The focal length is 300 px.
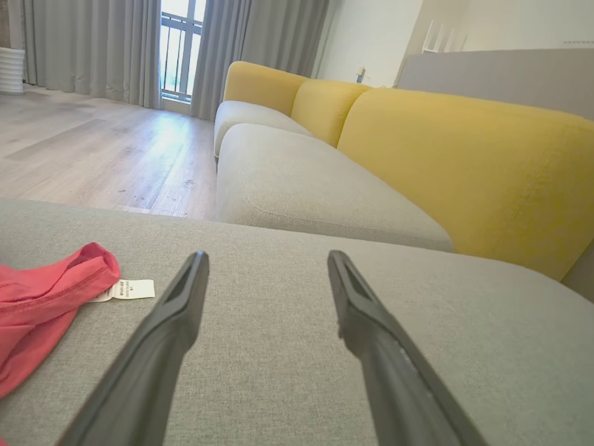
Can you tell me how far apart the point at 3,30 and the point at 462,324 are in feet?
11.496

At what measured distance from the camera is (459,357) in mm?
289

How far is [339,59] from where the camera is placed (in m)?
2.709

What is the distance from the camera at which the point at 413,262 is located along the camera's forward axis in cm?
46.6

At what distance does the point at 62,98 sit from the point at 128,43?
2.852 ft

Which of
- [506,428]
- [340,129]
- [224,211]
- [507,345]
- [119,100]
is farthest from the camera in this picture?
[119,100]

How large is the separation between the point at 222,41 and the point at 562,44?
2.878 metres

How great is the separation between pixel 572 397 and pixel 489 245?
0.534 metres

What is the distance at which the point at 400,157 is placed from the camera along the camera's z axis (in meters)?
1.145

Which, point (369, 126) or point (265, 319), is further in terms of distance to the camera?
point (369, 126)

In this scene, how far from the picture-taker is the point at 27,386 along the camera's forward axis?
0.157 meters

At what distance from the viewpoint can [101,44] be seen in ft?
9.404

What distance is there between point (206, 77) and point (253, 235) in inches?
132.17

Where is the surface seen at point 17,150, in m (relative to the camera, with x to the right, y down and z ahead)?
(-1.369, -0.362, 1.329)

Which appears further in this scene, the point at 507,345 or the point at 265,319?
the point at 507,345

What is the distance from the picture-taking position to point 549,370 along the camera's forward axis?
0.313 meters

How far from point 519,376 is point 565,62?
3.708 feet

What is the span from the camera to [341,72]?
2615mm

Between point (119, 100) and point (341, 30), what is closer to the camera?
point (341, 30)

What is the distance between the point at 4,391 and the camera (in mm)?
143

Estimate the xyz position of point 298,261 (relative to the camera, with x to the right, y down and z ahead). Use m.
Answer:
(0.001, 0.047, 0.371)

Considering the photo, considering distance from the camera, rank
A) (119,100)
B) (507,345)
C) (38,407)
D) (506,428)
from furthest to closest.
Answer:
1. (119,100)
2. (507,345)
3. (506,428)
4. (38,407)

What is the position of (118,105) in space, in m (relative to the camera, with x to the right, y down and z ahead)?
(-1.798, -1.190, 2.903)
